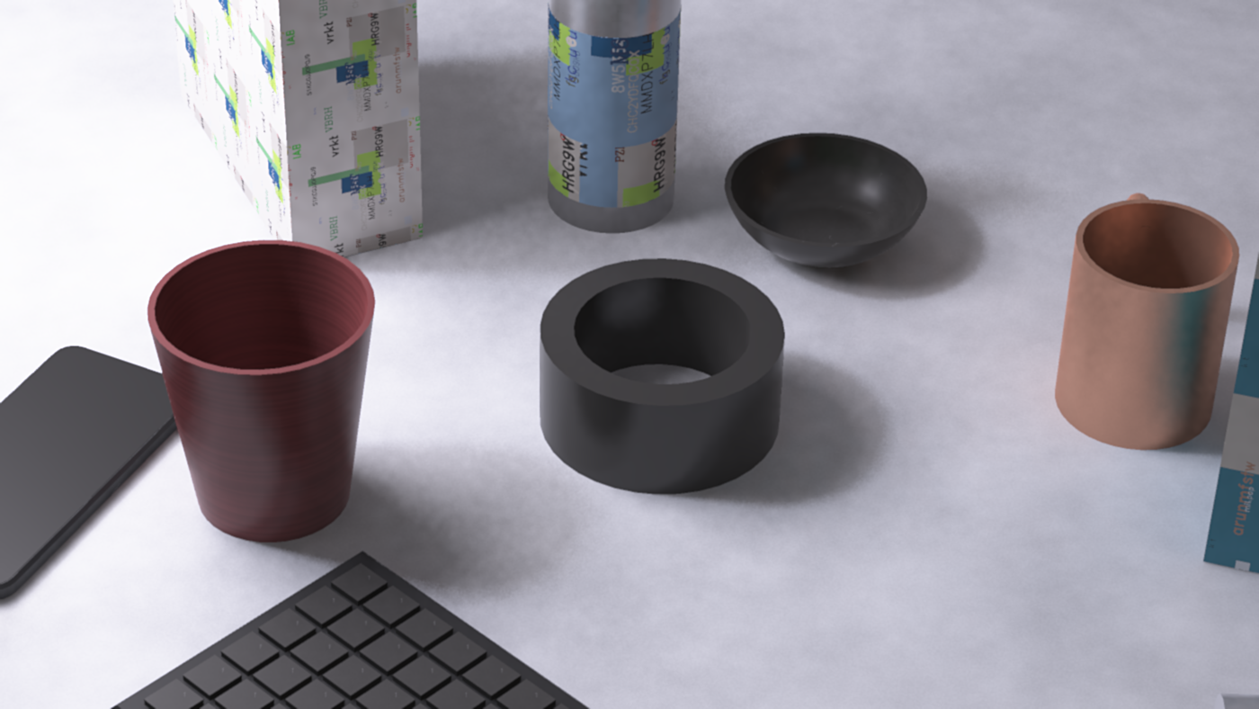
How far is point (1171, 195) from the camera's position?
1.467 metres

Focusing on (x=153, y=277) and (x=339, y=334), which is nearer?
(x=339, y=334)

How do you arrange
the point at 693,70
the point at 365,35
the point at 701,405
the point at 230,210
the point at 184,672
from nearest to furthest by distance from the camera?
the point at 184,672
the point at 701,405
the point at 365,35
the point at 230,210
the point at 693,70

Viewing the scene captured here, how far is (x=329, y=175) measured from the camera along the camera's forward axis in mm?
1381

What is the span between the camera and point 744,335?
1310mm

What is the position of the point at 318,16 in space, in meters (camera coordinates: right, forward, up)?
(-0.137, 1.329, 0.149)

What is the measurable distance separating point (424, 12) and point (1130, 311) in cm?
48.0

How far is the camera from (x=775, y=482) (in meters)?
1.288

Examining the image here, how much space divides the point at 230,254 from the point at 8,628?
17.7 centimetres

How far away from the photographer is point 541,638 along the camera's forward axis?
1.208 meters

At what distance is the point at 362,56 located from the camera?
1.351 metres

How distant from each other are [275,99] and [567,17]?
0.137 metres

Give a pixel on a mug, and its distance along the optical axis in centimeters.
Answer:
(1143, 336), 127.4 centimeters

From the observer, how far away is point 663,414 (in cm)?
125.4

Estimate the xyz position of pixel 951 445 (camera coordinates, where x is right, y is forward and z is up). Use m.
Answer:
(0.140, 1.311, -0.040)

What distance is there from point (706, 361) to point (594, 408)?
0.096m

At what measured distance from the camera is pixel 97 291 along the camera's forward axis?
4.553 ft

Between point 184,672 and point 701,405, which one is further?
point 701,405

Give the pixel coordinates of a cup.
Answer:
(271, 420)
